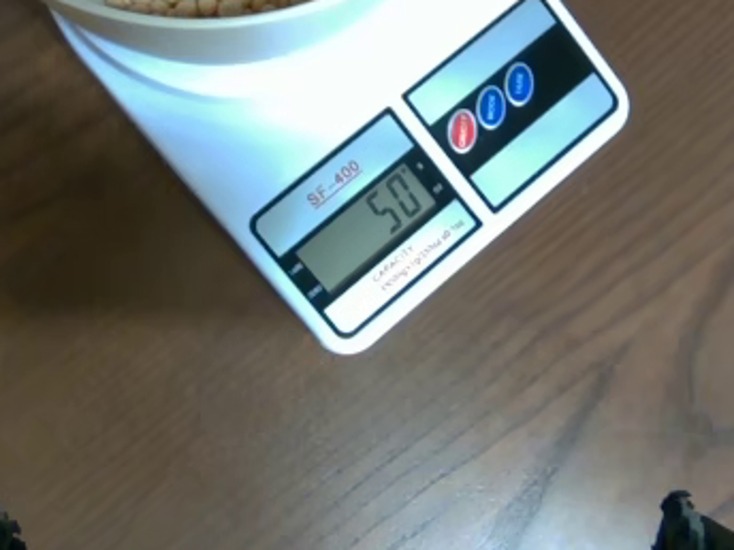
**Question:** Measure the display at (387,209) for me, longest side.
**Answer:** Somewhere around 51 millimeters.

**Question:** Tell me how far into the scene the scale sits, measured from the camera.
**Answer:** I'd estimate 251 millimeters.

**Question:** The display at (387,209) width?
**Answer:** Maybe 19 millimeters.

